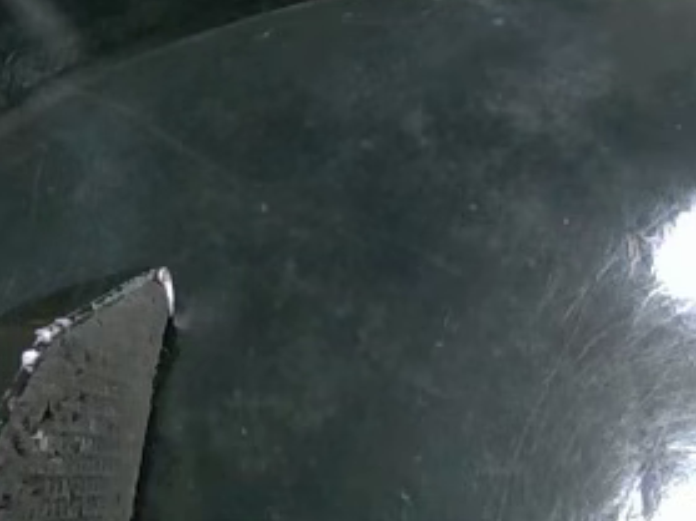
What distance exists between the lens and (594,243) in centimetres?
10.5

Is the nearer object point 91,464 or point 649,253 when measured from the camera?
point 91,464

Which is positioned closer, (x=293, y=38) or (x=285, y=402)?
(x=285, y=402)

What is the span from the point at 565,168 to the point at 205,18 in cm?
5.0

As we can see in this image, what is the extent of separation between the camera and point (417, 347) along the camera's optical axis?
0.103 metres

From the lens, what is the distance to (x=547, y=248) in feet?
0.348

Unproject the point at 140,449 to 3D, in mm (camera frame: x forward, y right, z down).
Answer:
(96, -20, 18)

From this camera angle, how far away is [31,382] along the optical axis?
0.238 feet

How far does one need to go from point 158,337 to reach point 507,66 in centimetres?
5.2

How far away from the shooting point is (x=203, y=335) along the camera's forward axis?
10.7 cm

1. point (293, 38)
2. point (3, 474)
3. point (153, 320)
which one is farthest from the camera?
point (293, 38)

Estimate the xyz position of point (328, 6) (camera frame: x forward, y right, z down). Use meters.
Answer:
(0.125, -0.002, -0.033)

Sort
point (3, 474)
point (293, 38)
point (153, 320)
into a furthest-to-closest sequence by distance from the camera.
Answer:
point (293, 38) → point (153, 320) → point (3, 474)

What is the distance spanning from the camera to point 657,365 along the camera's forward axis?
0.099 meters

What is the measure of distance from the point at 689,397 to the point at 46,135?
80mm

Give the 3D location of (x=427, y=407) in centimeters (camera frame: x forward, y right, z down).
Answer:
(10.0, 0.8, 1.5)

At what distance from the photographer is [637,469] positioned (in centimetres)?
9.5

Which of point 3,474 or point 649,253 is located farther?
point 649,253

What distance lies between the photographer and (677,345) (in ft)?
0.326

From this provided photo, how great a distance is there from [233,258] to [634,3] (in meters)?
0.058

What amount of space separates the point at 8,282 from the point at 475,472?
55mm

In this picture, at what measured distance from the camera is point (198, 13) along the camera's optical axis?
4.96 inches
